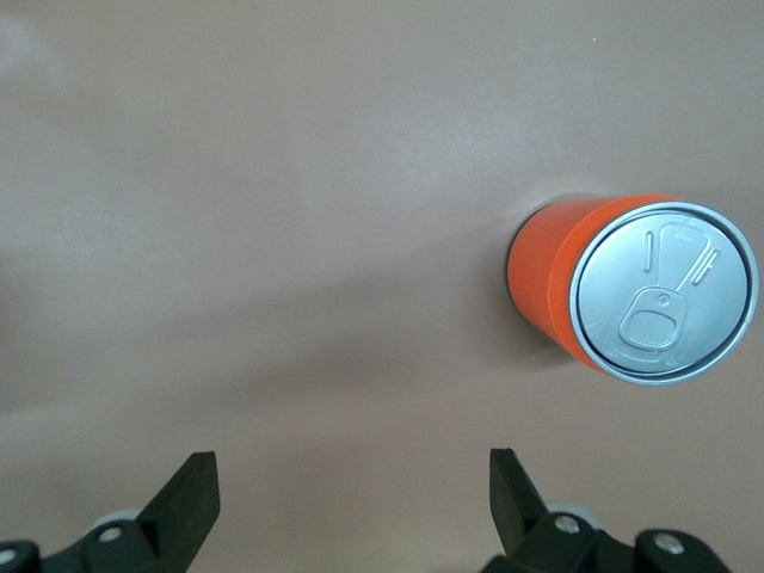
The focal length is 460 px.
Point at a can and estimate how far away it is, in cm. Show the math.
Pixel: (640, 283)
Opposite edges: (601, 370), (662, 194)
Apparent span = √((662 − 601)² + (370 − 194)²) = 186 px
Physical span ≈ 16.4 cm
Depth = focal length × physical span ÷ apparent span = 460 × 16.4 ÷ 186 = 40.6 cm
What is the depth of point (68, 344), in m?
0.646
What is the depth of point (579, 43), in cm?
55.7
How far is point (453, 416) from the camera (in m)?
0.649
